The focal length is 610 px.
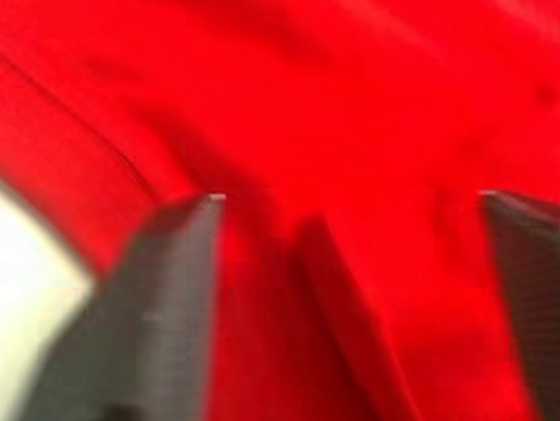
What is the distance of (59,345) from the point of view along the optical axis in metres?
0.066

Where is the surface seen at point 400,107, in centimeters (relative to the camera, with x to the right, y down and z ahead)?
(2.6, -2.2, 13.0)

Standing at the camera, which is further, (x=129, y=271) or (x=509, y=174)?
(x=509, y=174)

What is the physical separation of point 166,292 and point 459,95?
0.091 meters

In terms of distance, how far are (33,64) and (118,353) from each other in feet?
0.225

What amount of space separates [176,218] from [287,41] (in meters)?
0.056

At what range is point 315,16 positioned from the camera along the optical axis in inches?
4.94

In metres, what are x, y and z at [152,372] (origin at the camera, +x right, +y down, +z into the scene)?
(-0.013, 0.016, 0.062)

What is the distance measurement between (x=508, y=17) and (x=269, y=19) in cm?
6.3

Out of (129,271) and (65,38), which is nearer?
(129,271)

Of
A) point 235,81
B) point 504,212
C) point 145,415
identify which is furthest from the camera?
point 235,81

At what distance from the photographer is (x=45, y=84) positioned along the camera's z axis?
110mm

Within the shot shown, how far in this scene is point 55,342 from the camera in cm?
6.6

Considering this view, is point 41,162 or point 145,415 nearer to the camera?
point 145,415

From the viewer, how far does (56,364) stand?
0.209ft

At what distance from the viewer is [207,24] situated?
121mm

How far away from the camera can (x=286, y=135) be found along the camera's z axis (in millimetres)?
120

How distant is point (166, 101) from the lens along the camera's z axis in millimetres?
116

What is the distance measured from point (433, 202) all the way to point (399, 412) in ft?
0.136

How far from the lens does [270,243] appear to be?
0.381 feet

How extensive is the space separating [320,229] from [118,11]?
0.189ft

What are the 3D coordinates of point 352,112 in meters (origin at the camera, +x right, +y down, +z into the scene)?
(0.015, -0.020, 0.126)

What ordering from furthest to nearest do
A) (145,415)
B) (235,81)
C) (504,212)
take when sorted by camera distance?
1. (235,81)
2. (504,212)
3. (145,415)
